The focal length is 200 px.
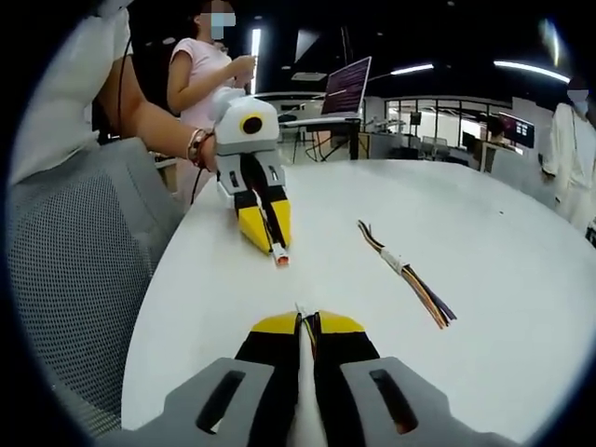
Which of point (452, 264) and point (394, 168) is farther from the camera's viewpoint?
point (394, 168)

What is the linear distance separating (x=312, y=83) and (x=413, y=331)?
6.686 metres

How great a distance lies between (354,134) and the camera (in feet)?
2.339

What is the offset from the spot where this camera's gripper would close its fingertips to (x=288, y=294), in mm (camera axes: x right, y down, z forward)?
(-25, -2, 20)

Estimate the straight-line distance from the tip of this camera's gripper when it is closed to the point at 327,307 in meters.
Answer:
0.010

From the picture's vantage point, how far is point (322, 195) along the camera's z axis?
1.120 ft

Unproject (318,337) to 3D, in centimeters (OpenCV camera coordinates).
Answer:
(0.7, 5.5, 8.6)

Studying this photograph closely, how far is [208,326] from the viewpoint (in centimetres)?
11.8

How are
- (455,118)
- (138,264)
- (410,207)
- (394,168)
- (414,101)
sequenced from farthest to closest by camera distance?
(414,101), (455,118), (394,168), (410,207), (138,264)

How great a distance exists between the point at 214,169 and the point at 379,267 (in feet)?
0.817

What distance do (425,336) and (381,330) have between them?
33 mm

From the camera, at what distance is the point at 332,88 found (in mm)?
712

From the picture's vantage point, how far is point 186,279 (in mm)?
160

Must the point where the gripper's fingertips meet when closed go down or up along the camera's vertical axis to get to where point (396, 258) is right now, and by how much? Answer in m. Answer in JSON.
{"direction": "up", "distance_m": 0.027}

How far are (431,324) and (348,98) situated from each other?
2.387 ft

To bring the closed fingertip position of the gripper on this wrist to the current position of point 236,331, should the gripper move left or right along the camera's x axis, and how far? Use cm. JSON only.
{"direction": "left", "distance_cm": 5.9}

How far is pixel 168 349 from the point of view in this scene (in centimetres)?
9.4

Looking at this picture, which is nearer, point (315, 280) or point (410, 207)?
point (315, 280)

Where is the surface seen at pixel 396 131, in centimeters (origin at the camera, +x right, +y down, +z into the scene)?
(263.5, -276.1, 478.6)

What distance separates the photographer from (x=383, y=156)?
4720 mm

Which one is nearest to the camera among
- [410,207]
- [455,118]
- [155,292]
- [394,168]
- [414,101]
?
[155,292]

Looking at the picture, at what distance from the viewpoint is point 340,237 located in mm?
220

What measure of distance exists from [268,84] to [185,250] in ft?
21.124

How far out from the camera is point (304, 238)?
21.8 centimetres

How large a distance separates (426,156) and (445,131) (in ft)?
3.724

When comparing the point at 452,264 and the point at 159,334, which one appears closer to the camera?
the point at 159,334

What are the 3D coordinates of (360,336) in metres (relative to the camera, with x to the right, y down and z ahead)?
(0.028, 0.055, 0.085)
